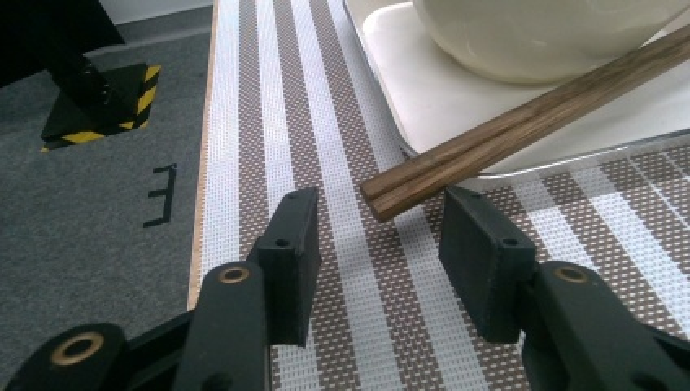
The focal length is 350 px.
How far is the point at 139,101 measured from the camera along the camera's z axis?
1.165 meters

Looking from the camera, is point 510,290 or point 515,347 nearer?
point 510,290

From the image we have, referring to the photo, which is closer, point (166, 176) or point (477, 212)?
point (477, 212)

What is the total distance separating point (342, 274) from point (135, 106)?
4.167ft

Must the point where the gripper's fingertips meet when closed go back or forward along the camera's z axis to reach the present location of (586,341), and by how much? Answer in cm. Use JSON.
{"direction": "back", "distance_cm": 6.3}

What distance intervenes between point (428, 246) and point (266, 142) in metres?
0.083

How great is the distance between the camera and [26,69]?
3.760 feet

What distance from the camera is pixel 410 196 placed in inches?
3.70

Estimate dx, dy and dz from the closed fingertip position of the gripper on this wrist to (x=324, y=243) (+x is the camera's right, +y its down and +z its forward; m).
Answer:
(-0.017, 0.009, 0.011)

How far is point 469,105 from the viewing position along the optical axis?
0.497ft

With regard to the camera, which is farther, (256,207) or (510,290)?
(256,207)

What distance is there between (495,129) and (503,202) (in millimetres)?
36

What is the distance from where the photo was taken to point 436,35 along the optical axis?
14.5 centimetres

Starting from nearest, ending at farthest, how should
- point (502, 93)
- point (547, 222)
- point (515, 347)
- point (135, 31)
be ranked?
point (515, 347) < point (547, 222) < point (502, 93) < point (135, 31)

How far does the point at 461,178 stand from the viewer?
98mm

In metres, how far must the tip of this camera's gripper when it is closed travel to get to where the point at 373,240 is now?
0.013

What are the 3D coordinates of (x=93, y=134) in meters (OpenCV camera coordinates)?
(-0.791, -0.192, 1.099)

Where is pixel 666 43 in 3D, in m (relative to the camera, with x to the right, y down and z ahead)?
(0.111, -0.053, 0.121)

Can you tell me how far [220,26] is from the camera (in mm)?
217

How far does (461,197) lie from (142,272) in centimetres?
89.1

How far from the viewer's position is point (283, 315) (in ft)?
0.238

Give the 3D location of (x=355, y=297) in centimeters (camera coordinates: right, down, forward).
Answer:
(0.3, 3.2, 11.2)

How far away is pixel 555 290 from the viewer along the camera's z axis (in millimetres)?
61

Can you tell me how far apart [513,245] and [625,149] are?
0.080m

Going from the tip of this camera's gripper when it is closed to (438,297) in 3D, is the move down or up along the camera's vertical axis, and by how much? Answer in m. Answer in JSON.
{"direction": "down", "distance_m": 0.024}

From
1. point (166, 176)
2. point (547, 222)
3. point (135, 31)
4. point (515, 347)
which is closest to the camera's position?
point (515, 347)
